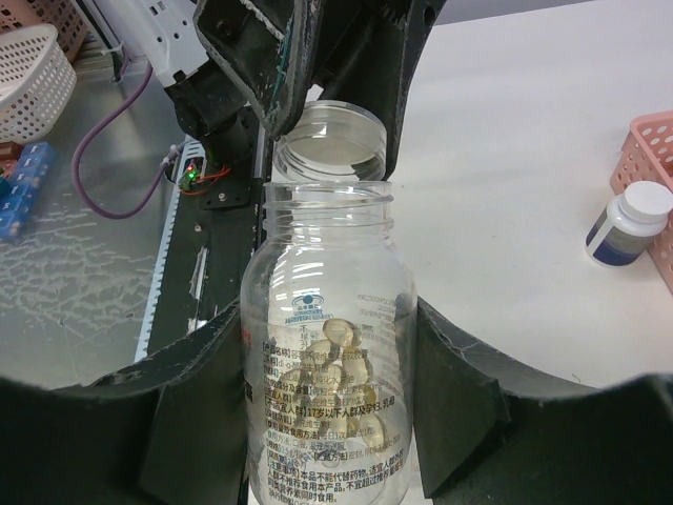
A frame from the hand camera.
farther from viewpoint point (x=231, y=152) vs point (x=237, y=469): Point (x=231, y=152)
farther from viewpoint point (x=435, y=337) vs point (x=127, y=467): Point (x=435, y=337)
farther from viewpoint point (x=628, y=199) vs point (x=285, y=406): Point (x=628, y=199)
